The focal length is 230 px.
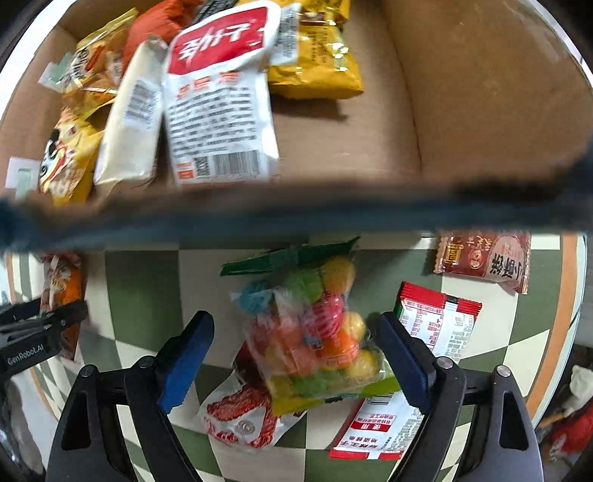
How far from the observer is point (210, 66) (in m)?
0.082

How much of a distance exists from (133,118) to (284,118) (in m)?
0.082

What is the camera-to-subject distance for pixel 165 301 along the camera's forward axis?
0.434 feet

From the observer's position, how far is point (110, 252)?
5.39 inches

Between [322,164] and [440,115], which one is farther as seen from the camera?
[322,164]

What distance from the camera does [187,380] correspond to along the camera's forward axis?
0.236 ft

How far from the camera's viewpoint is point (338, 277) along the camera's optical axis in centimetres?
10.6

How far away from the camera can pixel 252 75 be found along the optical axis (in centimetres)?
8.5

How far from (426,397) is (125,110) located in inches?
6.94

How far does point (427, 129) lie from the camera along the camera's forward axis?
96 millimetres

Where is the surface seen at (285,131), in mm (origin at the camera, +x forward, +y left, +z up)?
(115, 6, 59)

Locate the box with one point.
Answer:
(465, 89)

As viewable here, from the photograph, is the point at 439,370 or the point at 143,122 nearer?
the point at 439,370

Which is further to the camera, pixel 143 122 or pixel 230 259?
pixel 230 259

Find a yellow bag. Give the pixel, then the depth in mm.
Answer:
[315,62], 86 mm

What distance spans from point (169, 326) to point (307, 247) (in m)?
0.107

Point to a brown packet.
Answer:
[484, 258]

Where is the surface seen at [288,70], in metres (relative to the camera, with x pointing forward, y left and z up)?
(0.089, 0.004, 0.082)

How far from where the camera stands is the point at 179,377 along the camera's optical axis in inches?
2.61

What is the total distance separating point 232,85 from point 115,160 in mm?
65
